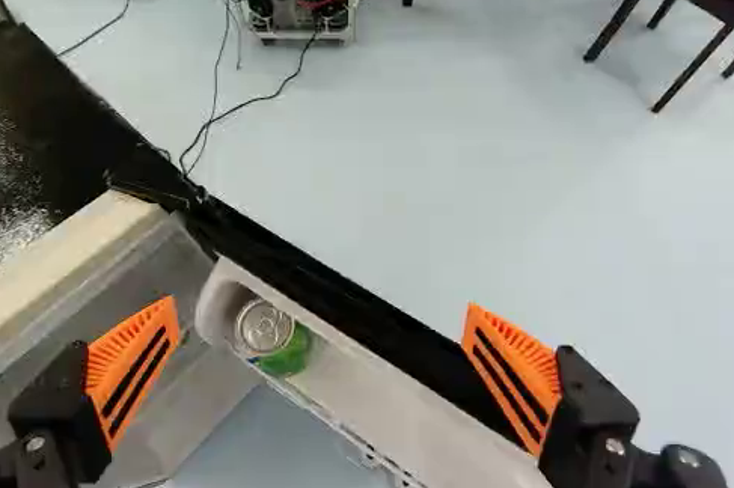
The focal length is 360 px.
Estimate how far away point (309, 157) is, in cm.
136.8
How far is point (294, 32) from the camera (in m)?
1.589
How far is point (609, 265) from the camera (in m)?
1.103
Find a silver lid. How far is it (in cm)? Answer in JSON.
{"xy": [266, 329], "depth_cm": 31.9}
